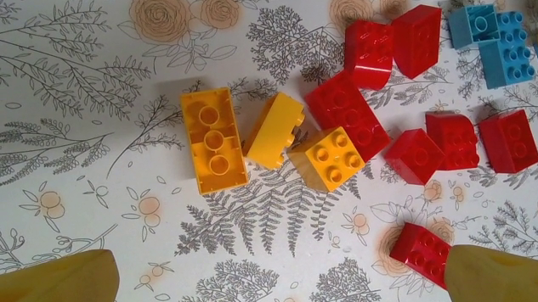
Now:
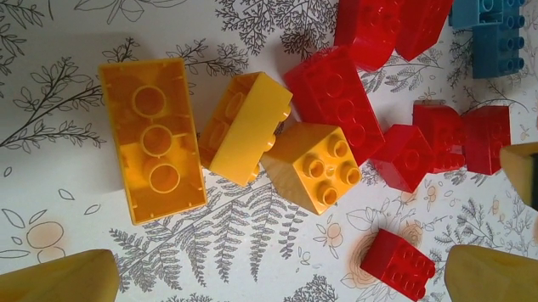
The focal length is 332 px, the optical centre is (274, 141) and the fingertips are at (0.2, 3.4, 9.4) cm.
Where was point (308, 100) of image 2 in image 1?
[321, 112]
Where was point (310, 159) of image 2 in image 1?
[318, 149]
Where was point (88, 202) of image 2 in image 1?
[174, 185]
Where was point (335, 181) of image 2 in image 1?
[341, 165]
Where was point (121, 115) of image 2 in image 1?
[192, 125]
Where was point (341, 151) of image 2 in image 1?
[343, 143]
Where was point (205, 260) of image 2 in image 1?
[252, 234]
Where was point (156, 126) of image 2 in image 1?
[213, 131]
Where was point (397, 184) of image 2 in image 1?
[413, 180]
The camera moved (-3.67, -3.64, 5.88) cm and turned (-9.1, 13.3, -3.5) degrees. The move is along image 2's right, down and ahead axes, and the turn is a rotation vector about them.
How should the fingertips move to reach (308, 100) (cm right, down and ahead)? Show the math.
Same point in image 1: (321, 112)
Lens distortion: small
With the camera's turn undone = (321, 112) rotated by (9.1, -13.3, 3.5) degrees = (247, 58)
Disparity in x = 247 − 308 = -61 px
Pixels from centre = 247 − 274 = -27 px
Depth = (focal length × move right − pixels from centre × move ahead) / disparity = (332 × (-3.67) − (-27) × 5.88) / (-61) = (-1218.44 − (-158.76)) / (-61) = -1059.68 / (-61) = 17.4 cm
Right of the camera = (x − centre x) × depth / focal length = (308 − 274) × 17.4 / 332 = 1.8 cm
Down from the camera = (y − centre y) × depth / focal length = (100 − 141) × 17.4 / 332 = -2.1 cm
Offset = (right, down, depth) − fingertips = (1.8, -2.1, 17.4) − (0.2, 3.4, 9.4) = (1.6, -5.5, 8.0) cm
Would closing now pinch that exact spot? no
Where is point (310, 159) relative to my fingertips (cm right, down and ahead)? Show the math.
Same point in image 1: (318, 149)
Lens distortion: small
With the camera's turn undone = (318, 149) rotated by (9.1, -13.3, 3.5) degrees = (242, 96)
Disparity in x = 242 − 310 = -68 px
Pixels from centre = 242 − 274 = -32 px
Depth = (focal length × move right − pixels from centre × move ahead) / disparity = (332 × (-3.67) − (-32) × 5.88) / (-68) = (-1218.44 − (-188.16)) / (-68) = -1030.28 / (-68) = 15.2 cm
Right of the camera = (x − centre x) × depth / focal length = (310 − 274) × 15.2 / 332 = 1.6 cm
Down from the camera = (y − centre y) × depth / focal length = (159 − 141) × 15.2 / 332 = 0.8 cm
Offset = (right, down, depth) − fingertips = (1.6, 0.8, 15.2) − (0.2, 3.4, 9.4) = (1.4, -2.6, 5.8) cm
Would closing now pinch that exact spot? no
